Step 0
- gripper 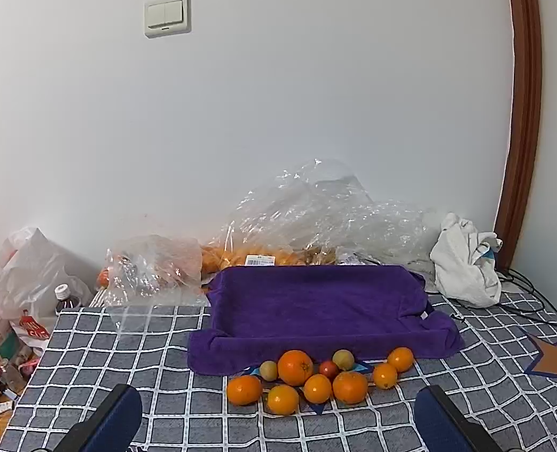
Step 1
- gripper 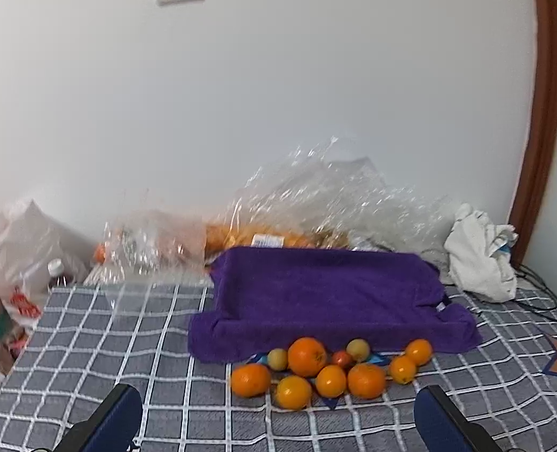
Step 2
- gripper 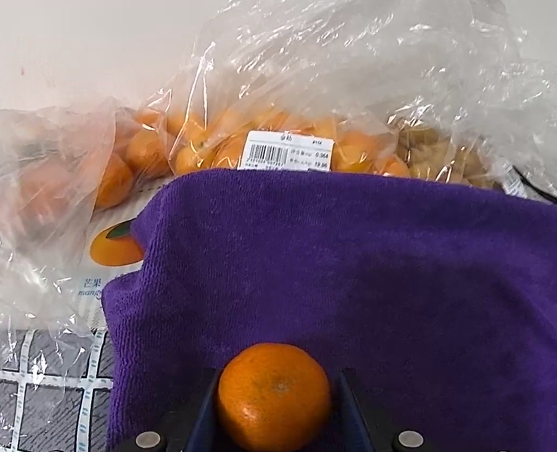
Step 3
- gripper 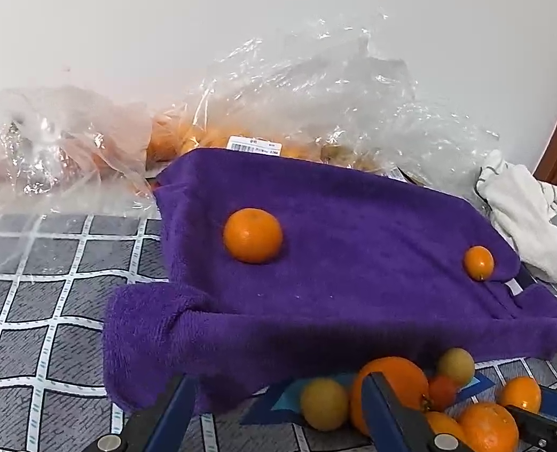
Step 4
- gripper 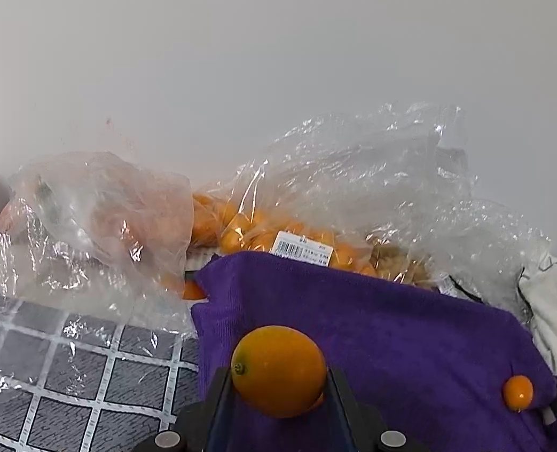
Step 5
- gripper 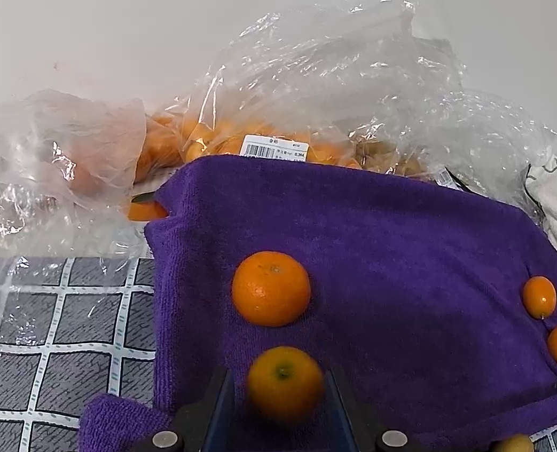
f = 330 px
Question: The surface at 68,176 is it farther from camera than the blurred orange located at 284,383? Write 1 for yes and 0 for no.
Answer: 1

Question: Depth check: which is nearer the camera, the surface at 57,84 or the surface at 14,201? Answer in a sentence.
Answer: The surface at 14,201 is the nearer one.

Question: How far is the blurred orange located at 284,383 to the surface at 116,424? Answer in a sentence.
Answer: That's roughly 6.3 cm.

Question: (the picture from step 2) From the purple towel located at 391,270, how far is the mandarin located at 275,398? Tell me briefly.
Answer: Somewhere around 10.4 cm.

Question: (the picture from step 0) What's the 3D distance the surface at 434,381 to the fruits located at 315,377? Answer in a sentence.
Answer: I get 16.0 cm.

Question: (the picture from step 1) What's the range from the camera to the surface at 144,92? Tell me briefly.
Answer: About 55.9 cm from the camera.

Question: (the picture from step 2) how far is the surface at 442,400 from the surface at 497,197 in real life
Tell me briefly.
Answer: Just about 13.5 cm.

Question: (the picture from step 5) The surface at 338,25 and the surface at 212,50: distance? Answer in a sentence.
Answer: It comes to 12.8 cm.

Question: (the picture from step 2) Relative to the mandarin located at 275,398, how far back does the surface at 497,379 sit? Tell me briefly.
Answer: By about 3.3 cm.

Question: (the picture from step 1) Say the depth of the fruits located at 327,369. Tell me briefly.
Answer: Roughly 31.2 cm from the viewpoint.

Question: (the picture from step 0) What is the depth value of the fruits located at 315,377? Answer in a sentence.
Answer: Its depth is about 34.2 cm.

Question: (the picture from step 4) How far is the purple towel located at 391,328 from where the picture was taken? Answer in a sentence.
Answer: The depth is 28.4 cm.

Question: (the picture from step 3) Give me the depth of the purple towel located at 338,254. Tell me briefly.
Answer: 25.7 cm.

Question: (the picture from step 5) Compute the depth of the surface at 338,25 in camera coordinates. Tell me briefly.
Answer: 29.2 cm, roughly.

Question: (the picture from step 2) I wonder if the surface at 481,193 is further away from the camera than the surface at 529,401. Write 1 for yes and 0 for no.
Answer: 1

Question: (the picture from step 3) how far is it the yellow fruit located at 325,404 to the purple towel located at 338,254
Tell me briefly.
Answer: Approximately 13.9 cm.

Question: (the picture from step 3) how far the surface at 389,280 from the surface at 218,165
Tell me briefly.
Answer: Approximately 17.7 cm.

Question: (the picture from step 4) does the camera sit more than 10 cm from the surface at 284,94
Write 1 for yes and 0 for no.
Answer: 1

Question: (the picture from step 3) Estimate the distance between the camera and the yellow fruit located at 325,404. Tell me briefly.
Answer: Close to 13.2 cm.

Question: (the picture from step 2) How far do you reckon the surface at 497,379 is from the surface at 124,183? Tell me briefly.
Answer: About 25.7 cm, straight-line.

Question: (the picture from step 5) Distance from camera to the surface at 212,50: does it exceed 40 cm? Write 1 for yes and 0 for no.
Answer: 0

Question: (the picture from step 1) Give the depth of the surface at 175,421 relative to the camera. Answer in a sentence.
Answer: The depth is 26.4 cm.

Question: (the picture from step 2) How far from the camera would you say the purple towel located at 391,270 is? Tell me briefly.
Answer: Roughly 16.8 cm.

